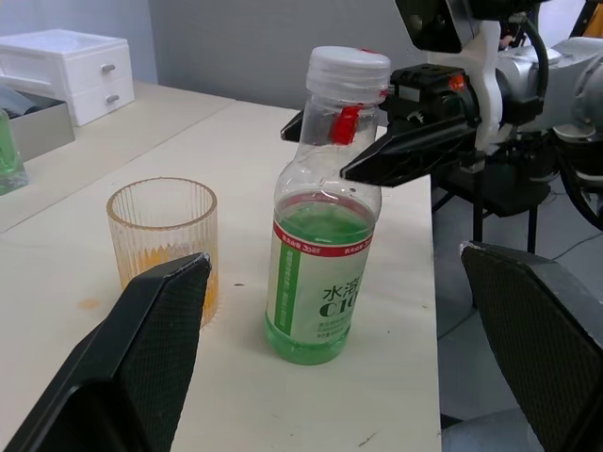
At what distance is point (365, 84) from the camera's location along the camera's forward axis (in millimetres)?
173

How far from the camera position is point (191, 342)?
8.5cm

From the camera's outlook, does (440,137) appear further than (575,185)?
No

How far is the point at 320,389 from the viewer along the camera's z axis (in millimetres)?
238

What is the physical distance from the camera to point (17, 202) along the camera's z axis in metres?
0.385

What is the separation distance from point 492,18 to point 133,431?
0.236m

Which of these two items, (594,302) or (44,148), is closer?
(594,302)

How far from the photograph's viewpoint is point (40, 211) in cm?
37.8

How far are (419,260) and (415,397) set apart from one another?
15.5cm

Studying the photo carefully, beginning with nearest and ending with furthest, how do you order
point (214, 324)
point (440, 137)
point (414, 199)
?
point (440, 137) → point (214, 324) → point (414, 199)

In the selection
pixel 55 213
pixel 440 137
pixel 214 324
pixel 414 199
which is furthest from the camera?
pixel 414 199

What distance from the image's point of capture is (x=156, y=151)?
0.517 metres

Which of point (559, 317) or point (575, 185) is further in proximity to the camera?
point (575, 185)

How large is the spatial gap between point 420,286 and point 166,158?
36.4 centimetres

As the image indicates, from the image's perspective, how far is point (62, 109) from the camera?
49.2 cm

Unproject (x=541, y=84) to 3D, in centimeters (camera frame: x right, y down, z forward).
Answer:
(15.3, -8.8, 22.8)

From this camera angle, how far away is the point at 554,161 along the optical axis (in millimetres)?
322

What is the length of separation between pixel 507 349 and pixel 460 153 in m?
0.153

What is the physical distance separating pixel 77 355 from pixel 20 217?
38.8 cm

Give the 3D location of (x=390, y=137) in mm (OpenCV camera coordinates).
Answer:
(48, -45, 193)

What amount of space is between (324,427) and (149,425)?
0.180 meters

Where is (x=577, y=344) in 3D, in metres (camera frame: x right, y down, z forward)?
(0.047, 0.020, 0.061)

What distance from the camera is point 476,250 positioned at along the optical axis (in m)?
0.093
